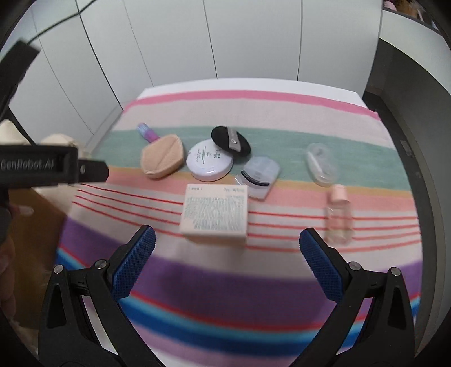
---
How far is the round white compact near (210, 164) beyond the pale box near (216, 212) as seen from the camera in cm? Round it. 7 cm
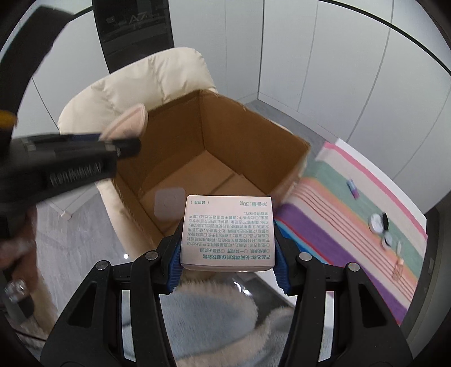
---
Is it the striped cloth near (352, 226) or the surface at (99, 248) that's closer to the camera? The striped cloth near (352, 226)
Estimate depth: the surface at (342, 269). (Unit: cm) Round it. 6 cm
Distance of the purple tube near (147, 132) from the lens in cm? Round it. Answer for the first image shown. 25 cm
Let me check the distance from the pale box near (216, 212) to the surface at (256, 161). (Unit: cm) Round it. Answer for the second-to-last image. 9 cm
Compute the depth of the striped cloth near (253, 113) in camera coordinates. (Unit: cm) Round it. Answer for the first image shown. 26 cm
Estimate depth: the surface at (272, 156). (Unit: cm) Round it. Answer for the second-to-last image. 21 cm
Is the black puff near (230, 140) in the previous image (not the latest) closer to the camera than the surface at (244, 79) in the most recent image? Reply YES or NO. YES
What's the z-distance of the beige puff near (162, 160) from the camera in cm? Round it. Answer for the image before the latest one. 21 cm
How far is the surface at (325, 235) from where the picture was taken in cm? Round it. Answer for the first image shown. 15 cm
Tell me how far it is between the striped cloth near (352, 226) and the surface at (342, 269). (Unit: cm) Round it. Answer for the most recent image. 39 cm
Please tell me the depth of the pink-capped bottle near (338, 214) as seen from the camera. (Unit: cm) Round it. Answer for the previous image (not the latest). 16 cm
